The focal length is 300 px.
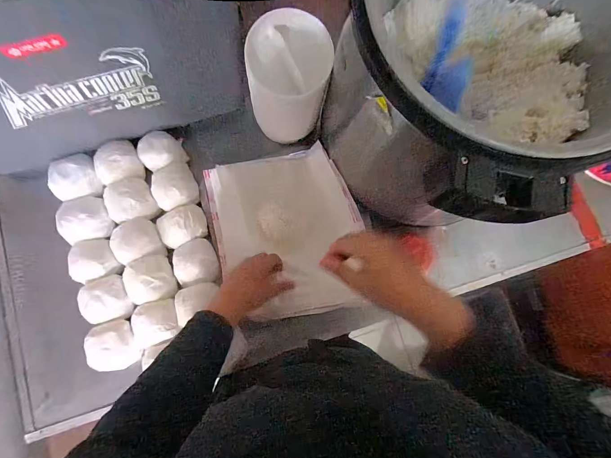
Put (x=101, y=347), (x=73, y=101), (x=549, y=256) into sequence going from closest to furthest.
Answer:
1. (x=73, y=101)
2. (x=101, y=347)
3. (x=549, y=256)

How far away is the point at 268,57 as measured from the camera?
0.455 m

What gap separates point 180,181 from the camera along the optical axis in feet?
1.814

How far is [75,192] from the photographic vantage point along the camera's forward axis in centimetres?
53.6

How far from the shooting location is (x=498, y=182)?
1.240 feet

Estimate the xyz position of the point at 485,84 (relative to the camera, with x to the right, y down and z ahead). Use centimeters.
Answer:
(29.2, -23.4, 50.8)

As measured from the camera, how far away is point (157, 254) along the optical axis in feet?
1.755

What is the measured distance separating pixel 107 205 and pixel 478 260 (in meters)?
0.715

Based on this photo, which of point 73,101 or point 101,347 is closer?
point 73,101

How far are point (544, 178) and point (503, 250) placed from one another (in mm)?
328

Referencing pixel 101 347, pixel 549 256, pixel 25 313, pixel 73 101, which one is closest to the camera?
pixel 73 101

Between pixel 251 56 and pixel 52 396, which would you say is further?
pixel 52 396

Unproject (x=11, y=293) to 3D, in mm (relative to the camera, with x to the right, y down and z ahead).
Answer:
(-519, 115, 526)

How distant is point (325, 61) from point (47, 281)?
0.597 m

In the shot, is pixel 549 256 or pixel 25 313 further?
pixel 549 256

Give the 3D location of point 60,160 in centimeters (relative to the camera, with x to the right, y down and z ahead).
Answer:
(-42.3, -11.6, 52.3)

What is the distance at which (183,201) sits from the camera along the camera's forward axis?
54.1cm

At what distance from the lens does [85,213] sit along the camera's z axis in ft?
1.736

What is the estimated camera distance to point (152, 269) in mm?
517

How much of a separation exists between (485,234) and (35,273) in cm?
85.4

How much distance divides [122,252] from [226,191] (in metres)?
0.209

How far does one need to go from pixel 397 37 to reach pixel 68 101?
0.496 meters

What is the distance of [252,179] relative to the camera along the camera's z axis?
57.6 cm
